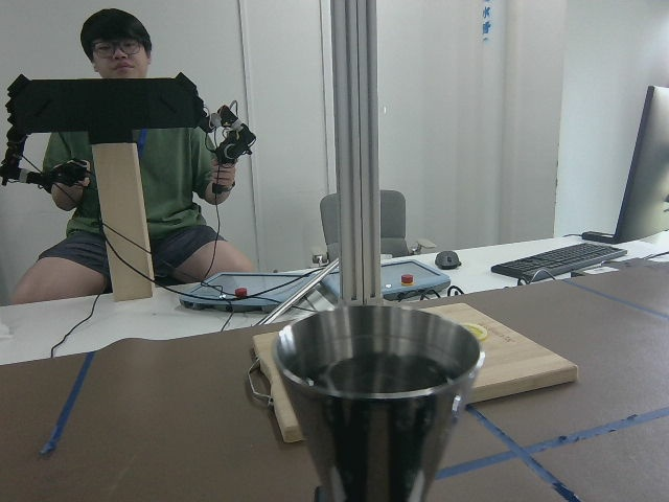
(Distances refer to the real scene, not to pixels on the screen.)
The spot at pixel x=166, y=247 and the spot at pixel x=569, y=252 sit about 1.25 metres from each other.
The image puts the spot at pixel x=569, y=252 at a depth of 1.45 metres.
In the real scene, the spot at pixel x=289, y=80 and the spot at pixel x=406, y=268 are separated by 1.63 metres, point to point.
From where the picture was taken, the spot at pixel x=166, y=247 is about 1.57 metres away.
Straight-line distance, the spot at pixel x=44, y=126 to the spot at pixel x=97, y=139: 0.12 metres.
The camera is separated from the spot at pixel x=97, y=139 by 1.16 metres.
